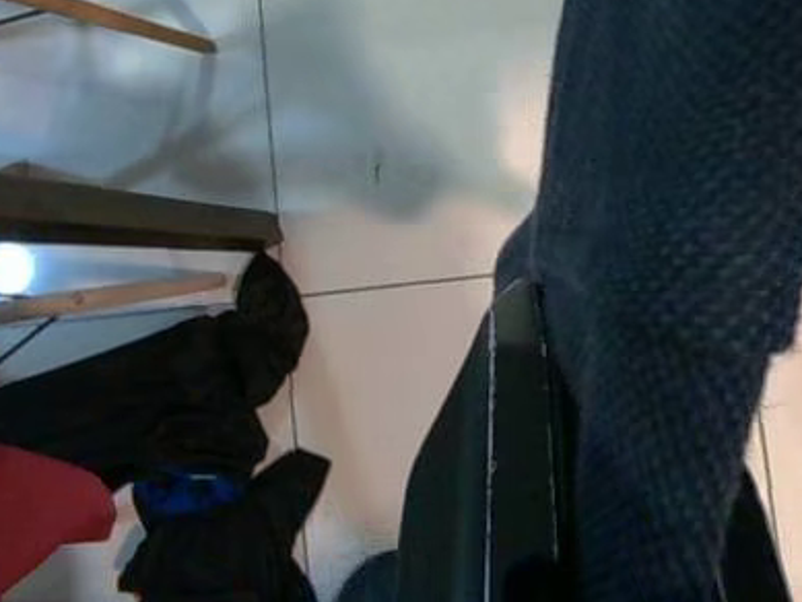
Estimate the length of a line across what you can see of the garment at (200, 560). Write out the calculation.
Physical span ≈ 18.8 cm
Edges: (132, 557), (296, 565)
Apparent span = √((296 - 132)² + (565 - 557)²) = 164 px
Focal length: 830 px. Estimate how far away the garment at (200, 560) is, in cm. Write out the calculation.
Distance = focal length · physical span / apparent span = 830 · 18.8 / 164 = 95.1 cm
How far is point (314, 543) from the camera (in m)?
0.910
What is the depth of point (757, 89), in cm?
6.0
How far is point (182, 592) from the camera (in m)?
0.897
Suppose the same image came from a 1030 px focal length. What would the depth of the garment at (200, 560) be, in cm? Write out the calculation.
Distance = focal length · physical span / apparent span = 1030 · 18.8 / 164 = 118.1 cm
